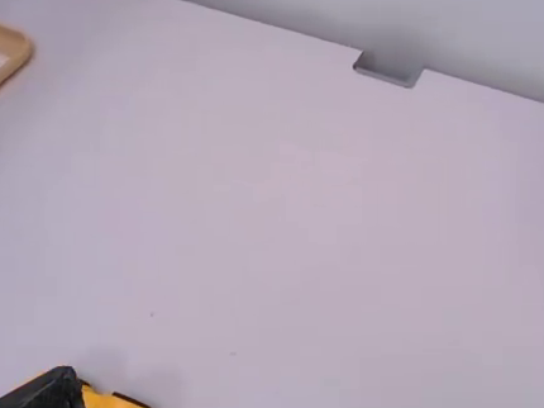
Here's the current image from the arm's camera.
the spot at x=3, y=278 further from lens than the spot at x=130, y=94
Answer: Nope.
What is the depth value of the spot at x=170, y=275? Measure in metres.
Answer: 0.393 m.
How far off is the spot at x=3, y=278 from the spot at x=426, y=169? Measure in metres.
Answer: 0.356 m.
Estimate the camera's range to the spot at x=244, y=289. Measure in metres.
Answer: 0.376 m.
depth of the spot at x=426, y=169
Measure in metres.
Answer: 0.409 m.
